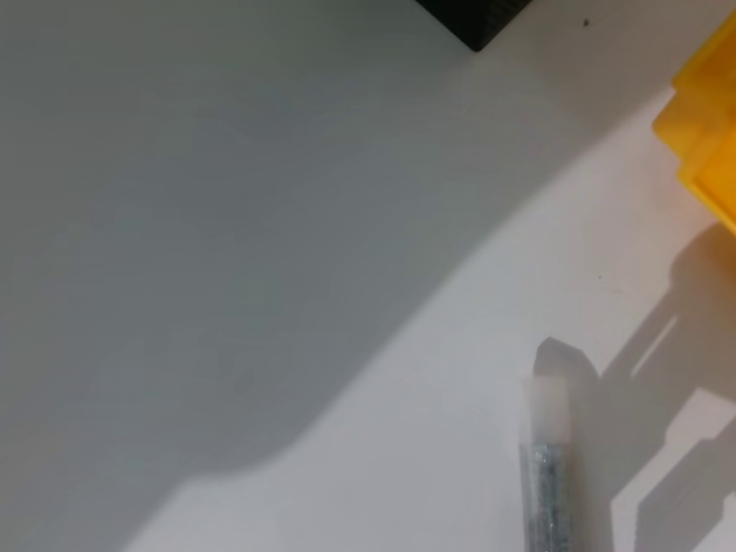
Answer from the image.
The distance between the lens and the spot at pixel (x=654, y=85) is 0.227 meters.
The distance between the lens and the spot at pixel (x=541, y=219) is 0.219 meters.
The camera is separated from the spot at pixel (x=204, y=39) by 0.239 meters.
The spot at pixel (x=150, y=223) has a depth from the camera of 0.225 meters.
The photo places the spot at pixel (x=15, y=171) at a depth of 0.231 meters.
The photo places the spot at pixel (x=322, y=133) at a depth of 0.229 meters.
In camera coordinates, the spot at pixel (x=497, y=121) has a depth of 0.227 meters.
